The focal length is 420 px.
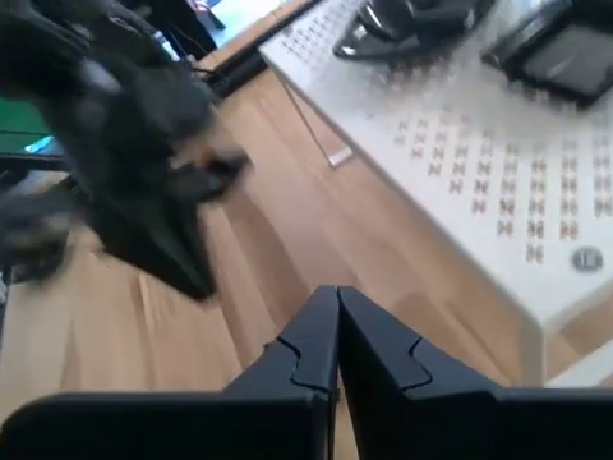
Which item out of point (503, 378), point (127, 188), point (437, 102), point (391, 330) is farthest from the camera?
point (503, 378)

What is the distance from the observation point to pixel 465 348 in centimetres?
30.1

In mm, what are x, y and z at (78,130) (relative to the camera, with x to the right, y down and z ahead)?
(-142, -62, 253)

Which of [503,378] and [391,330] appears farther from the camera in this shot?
[503,378]

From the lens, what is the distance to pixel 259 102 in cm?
61.4

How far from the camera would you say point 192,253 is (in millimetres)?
267

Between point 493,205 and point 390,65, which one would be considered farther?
point 390,65

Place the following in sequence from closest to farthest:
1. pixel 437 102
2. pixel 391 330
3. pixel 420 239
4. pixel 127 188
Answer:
pixel 391 330 < pixel 437 102 < pixel 127 188 < pixel 420 239

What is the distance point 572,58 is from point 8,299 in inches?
28.48

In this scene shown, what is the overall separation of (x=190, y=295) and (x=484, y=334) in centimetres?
21.0

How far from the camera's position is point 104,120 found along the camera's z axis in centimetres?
25.3

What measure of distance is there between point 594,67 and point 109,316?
50.3 cm

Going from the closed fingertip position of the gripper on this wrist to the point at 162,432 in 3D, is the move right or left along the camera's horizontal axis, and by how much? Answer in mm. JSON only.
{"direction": "left", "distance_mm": 21}

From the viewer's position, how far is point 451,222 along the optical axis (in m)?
0.185

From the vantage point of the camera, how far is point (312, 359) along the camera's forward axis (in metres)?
0.066

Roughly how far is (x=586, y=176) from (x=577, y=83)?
0.164 feet

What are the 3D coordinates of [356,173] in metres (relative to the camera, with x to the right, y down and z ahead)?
(0.054, -0.061, 0.448)

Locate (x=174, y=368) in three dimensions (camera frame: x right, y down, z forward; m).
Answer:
(-0.129, 0.136, 0.402)

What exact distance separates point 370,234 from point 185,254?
190 mm

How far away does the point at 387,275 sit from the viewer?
0.361 m

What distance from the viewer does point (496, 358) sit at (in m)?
0.288

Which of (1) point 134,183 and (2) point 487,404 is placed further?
(1) point 134,183

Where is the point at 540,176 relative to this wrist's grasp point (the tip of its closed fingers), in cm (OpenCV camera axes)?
(9.2, -4.1, 6.9)

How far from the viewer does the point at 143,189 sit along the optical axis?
0.863 feet

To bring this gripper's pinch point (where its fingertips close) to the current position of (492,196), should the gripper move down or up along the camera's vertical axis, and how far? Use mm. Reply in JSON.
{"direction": "up", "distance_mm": 33}

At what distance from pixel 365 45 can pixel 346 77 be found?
0.108 feet

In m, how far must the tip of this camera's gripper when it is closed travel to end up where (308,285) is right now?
0.284
